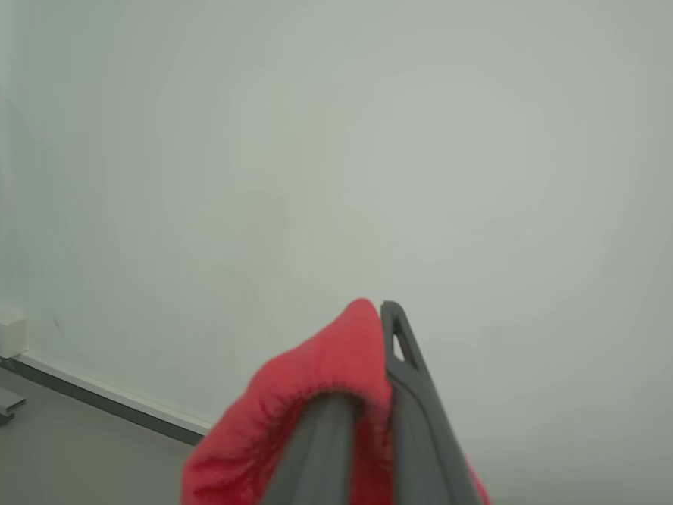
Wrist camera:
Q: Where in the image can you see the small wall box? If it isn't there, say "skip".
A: column 2, row 334
